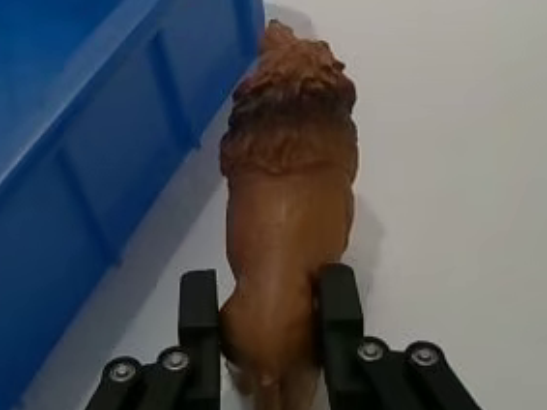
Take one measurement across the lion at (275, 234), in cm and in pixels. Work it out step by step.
True size ≈ 2.8 cm
Edge pixels: (227, 234), (350, 234)
Size in the image = 350 − 227 = 123 px
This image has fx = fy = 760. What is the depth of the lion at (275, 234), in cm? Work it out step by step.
Distance from the camera = focal length × true size / size in the image = 760 × 2.8 / 123 = 17.3 cm
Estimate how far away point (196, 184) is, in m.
0.25
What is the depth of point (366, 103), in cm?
26.6
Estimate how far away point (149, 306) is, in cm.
21.9
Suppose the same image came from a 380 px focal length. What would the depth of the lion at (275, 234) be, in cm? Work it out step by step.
Distance from the camera = focal length × true size / size in the image = 380 × 2.8 / 123 = 8.7 cm
